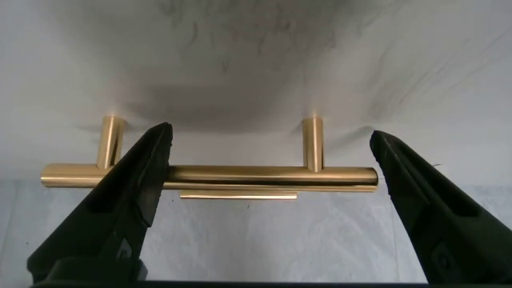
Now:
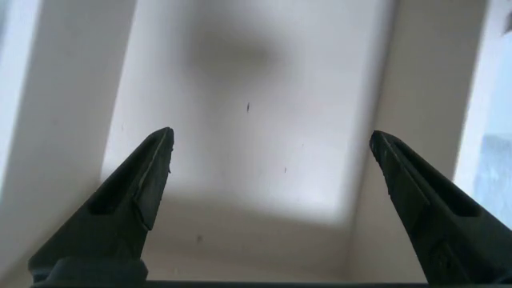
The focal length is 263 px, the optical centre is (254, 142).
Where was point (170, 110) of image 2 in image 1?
out of view
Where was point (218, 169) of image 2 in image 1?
out of view
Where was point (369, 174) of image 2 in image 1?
out of view
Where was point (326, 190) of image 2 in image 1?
out of view
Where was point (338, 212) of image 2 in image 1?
out of view
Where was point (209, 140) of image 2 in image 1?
out of view
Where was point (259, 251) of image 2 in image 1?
out of view
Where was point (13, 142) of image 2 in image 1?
out of view
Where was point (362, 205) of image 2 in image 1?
out of view
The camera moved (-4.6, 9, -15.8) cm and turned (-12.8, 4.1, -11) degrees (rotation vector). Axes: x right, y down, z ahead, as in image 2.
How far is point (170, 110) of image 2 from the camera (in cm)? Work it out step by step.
Same point in image 1: out of view, so can't triangulate
Depth ≈ 33.0 cm
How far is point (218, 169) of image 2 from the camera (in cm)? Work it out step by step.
Same point in image 1: out of view, so can't triangulate
Depth ≈ 33.7 cm
